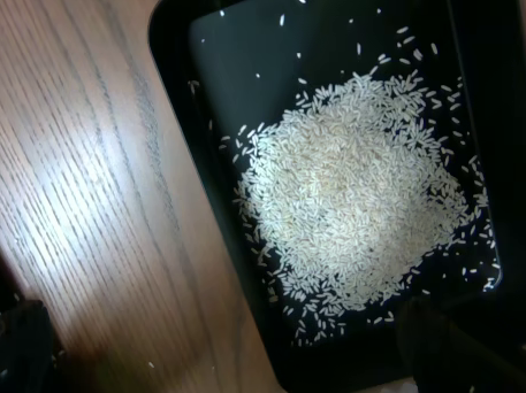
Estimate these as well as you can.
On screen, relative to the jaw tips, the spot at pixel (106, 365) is lower.
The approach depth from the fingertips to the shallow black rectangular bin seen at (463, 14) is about 17.3 cm.
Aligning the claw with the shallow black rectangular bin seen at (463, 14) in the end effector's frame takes 14.5 cm right and 6.8 cm up.
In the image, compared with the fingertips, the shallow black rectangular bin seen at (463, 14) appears higher.
